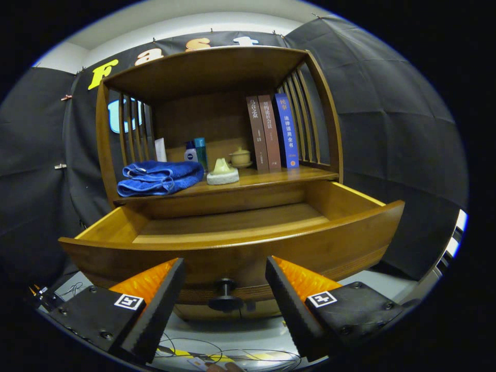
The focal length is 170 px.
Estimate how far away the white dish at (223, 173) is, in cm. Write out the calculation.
True size ≈ 6.5 cm
Edges: (208, 173), (237, 169)
Apparent size = sqrt((237 - 208)^2 + (173 - 169)^2) = 29 px
Depth = focal length * true size / apparent size = 170 * 6.5 / 29 = 38.1 cm
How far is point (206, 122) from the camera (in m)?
0.60
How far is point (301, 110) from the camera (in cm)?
41.2
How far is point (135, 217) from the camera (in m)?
0.39
